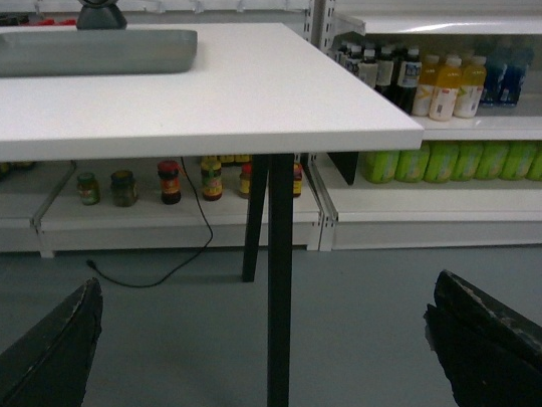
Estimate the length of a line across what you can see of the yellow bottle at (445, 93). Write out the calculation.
Physical span ≈ 18.6 cm
Endpoints: (439, 119), (454, 58)
Apparent span = √((454 − 439)² + (119 − 58)²) = 63 px
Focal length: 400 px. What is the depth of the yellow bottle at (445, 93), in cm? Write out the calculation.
Depth = focal length × physical span ÷ apparent span = 400 × 18.6 ÷ 63 = 118.1 cm
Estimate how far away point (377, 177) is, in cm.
144.4
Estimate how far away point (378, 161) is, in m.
1.414
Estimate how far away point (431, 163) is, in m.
1.430
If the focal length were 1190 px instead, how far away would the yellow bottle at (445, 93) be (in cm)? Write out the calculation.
Depth = focal length × physical span ÷ apparent span = 1190 × 18.6 ÷ 63 = 351.3 cm
